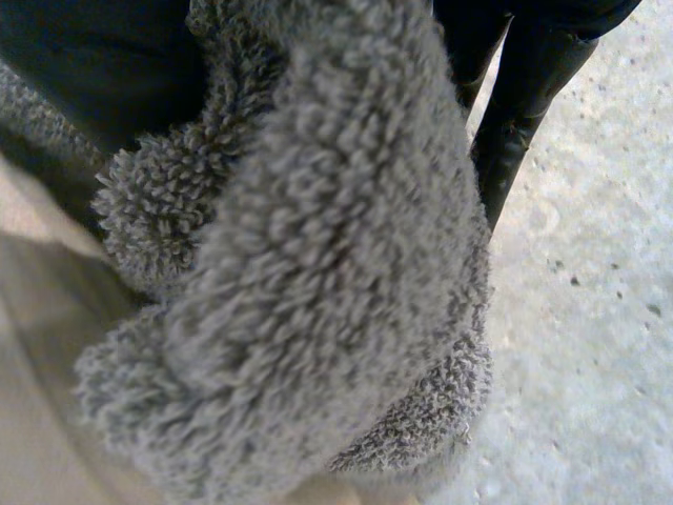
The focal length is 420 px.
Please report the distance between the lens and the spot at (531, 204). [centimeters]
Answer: Approximately 44.3 cm.
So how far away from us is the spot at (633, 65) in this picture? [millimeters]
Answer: Approximately 418 mm.
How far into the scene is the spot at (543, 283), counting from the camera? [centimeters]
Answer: Approximately 43.6 cm.
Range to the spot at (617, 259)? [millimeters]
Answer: Approximately 414 mm.
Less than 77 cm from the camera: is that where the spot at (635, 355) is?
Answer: Yep.
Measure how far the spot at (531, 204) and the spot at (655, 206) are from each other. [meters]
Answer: Approximately 0.112 m.
